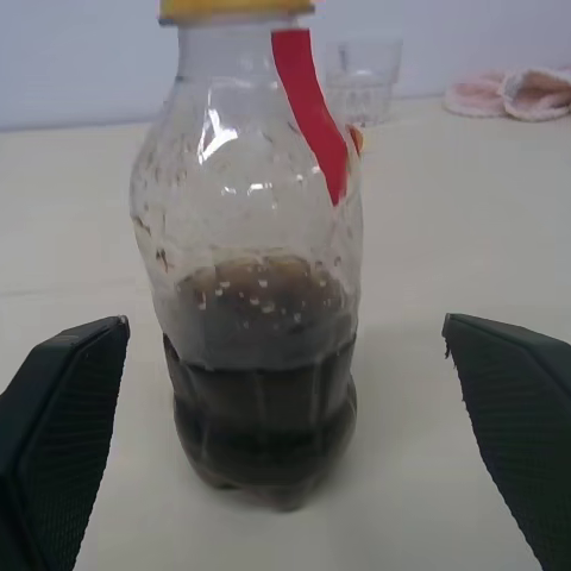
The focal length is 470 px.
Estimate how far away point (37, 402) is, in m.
0.065
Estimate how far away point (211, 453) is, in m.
0.145
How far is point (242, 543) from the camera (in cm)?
14.5
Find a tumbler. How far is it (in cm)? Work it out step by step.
Location: (364, 79)
Opposite edges: (325, 78), (394, 83)
Size in the image = √((394 − 325)² + (83 − 78)²) = 69 px
True size ≈ 7.5 cm
Depth = focal length × true size ÷ size in the image = 470 × 7.5 ÷ 69 = 51.1 cm
